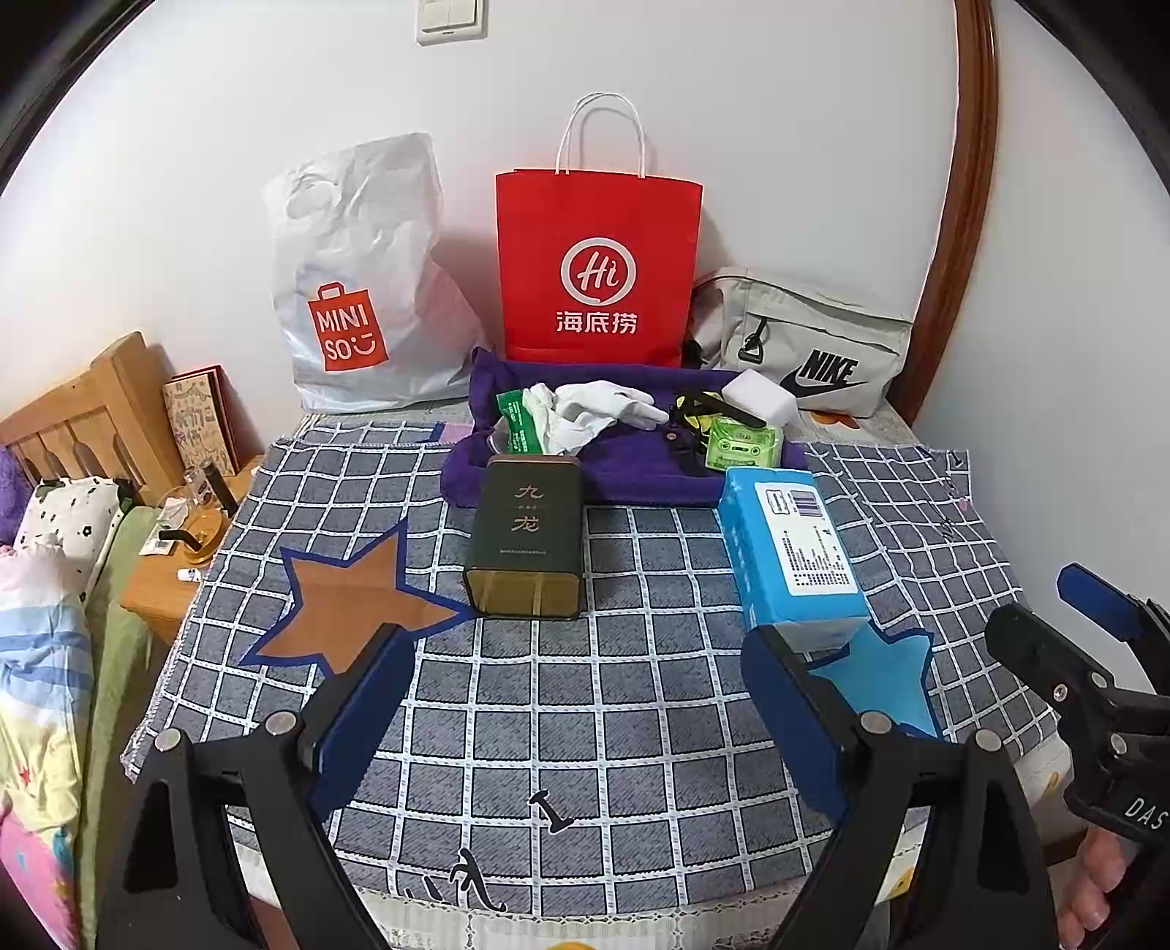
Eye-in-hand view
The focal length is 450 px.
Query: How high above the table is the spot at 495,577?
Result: Its height is 0.049 meters.
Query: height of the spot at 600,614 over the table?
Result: Its height is 0.000 meters.
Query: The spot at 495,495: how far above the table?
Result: Its height is 0.059 meters.
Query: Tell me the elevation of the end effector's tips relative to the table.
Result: The tips are 0.176 meters up.
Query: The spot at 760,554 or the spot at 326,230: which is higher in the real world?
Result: It's the spot at 326,230.
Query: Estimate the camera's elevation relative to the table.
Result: It's 0.294 meters up.
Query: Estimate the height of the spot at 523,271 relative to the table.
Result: It's 0.150 meters up.
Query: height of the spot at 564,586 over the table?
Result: Its height is 0.042 meters.
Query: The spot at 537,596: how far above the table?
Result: Its height is 0.030 meters.
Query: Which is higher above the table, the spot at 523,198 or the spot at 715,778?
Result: It's the spot at 523,198.
